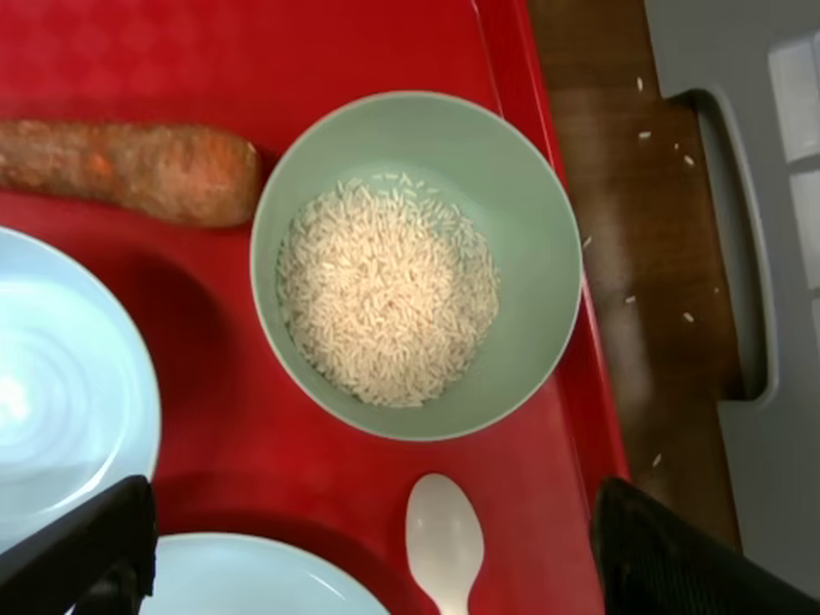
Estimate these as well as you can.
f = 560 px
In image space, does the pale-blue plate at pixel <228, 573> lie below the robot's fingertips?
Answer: yes
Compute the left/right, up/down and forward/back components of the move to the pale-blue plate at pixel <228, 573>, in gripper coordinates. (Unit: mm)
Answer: left by 57 mm, down by 113 mm, forward by 75 mm
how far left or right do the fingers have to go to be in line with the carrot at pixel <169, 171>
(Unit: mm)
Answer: left by 68 mm
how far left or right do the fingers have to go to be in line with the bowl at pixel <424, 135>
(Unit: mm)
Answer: right by 18 mm
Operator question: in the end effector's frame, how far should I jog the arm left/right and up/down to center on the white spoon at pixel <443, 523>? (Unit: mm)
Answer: right by 28 mm, down by 111 mm
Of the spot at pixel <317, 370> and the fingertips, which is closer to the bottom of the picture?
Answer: the fingertips
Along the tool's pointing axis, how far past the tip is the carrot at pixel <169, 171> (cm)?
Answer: roughly 11.3 cm
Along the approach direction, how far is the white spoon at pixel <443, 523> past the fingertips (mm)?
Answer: roughly 98 mm
